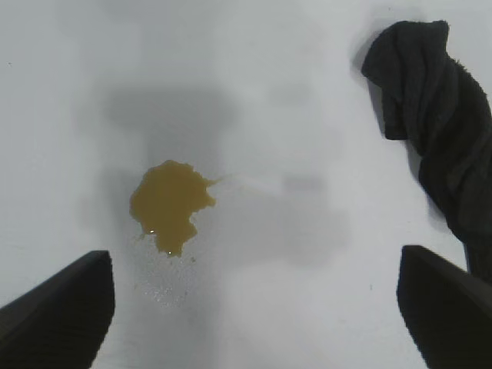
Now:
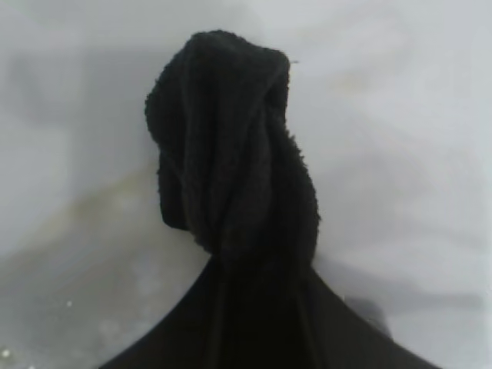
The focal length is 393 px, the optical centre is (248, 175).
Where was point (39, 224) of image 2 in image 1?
[152, 166]
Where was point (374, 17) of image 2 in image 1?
[294, 31]
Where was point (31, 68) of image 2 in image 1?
[135, 91]
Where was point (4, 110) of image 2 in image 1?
[125, 115]
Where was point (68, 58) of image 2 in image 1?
[152, 83]
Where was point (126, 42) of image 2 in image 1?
[178, 69]
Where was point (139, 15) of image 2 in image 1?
[182, 54]
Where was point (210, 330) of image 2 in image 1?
on the gripper
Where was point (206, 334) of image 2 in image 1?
on the gripper
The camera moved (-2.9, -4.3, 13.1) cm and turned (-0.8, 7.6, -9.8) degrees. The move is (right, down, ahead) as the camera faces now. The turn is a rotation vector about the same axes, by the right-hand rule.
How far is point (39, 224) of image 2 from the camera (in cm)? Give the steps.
In image 1: (152, 166)
Lens distortion: small
Corrected for the turn = (152, 166) rotated by (0.8, -7.6, 9.8) degrees = (98, 139)
Disparity in y = 139 − 224 = -85 px
Pixels from centre = 139 − 175 = -36 px
Depth = (focal length × move down − pixels from centre × move ahead) / disparity = (393 × (-4.3) − (-36) × 13.1) / (-85) = (-1689.9 − (-471.6)) / (-85) = -1218.3 / (-85) = 14.3 cm
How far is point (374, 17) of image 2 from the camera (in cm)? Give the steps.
In image 1: (294, 31)
Lens distortion: small
Corrected for the turn = (294, 31) rotated by (0.8, -7.6, 9.8) degrees = (266, 32)
Disparity in x = 266 − 374 = -108 px
Pixels from centre = 266 − 248 = 18 px
Depth = (focal length × move right − pixels from centre × move ahead) / disparity = (393 × (-2.9) − 18 × 13.1) / (-108) = (-1139.7 − 235.8) / (-108) = -1375.5 / (-108) = 12.7 cm
